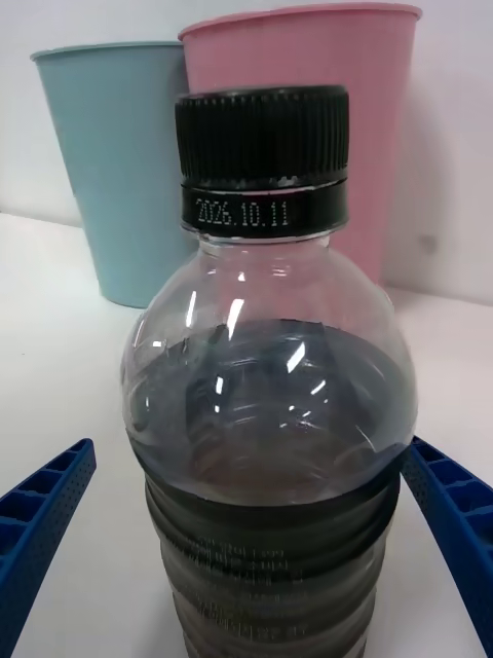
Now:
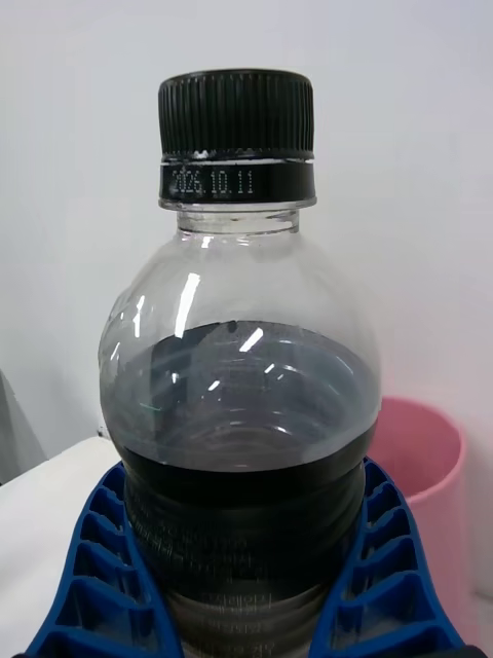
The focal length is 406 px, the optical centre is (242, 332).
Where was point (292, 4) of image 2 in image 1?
out of view
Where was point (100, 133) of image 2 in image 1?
out of view
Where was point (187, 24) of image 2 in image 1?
out of view
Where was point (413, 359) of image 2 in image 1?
out of view
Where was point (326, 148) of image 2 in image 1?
out of view
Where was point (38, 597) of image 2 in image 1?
out of view
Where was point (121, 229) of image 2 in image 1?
out of view
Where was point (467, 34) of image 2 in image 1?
out of view
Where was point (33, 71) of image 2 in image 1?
out of view
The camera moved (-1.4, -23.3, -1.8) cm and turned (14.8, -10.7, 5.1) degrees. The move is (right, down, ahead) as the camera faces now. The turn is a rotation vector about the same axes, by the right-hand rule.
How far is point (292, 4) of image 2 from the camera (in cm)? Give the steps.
Same point in image 1: out of view, so can't triangulate
Depth by eye ~ 33.4 cm
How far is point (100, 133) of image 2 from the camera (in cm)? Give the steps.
Same point in image 1: out of view, so can't triangulate
Depth by eye ~ 57.0 cm
